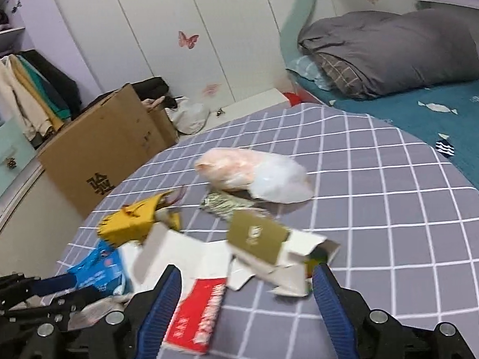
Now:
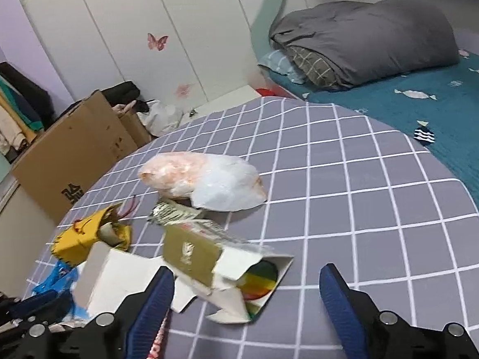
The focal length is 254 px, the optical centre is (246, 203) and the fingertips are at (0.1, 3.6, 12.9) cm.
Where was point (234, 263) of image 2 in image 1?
[302, 243]
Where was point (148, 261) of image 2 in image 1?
[203, 245]
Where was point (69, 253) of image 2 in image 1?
[116, 235]
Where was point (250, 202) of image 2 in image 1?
[300, 197]
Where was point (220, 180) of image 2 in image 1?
[275, 175]
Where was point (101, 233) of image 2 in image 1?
[157, 216]
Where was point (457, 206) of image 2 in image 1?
[474, 210]
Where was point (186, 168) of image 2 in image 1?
[242, 163]
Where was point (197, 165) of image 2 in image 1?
[253, 161]
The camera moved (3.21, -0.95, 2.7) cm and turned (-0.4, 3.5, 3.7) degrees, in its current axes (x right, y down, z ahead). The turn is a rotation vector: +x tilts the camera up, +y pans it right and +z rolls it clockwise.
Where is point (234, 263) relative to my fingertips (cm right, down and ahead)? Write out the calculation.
In image 1: (302, 243)
Lens distortion: small
With the camera's turn undone = (302, 243) rotated by (0.4, -3.5, -3.7) degrees = (288, 238)
Disparity in x = 288 - 234 = 54 px
Pixels from centre = 288 - 246 = 42 px
Depth = (focal length · move right - pixels from centre · move ahead) / disparity = (254 · 3.21 - 42 · 2.7) / 54 = (815.34 - 113.4) / 54 = 701.94 / 54 = 13.0 cm
Right of the camera ≈ -0.7 cm
Down from the camera ≈ 3.2 cm
Offset = (right, down, depth) - fingertips = (-0.7, 3.2, 13.0) - (0.1, 3.6, 12.9) = (-0.8, -0.4, 0.1) cm
Would closing now pinch that exact spot? yes
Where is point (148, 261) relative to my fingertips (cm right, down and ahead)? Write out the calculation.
In image 1: (203, 245)
Lens distortion: too large to triangulate
Depth ≈ 20.1 cm
Right of the camera ≈ -8.4 cm
Down from the camera ≈ 5.0 cm
Offset = (right, down, depth) - fingertips = (-8.4, 5.0, 20.1) - (0.1, 3.6, 12.9) = (-8.5, 1.4, 7.2) cm
Would closing now pinch that exact spot? no
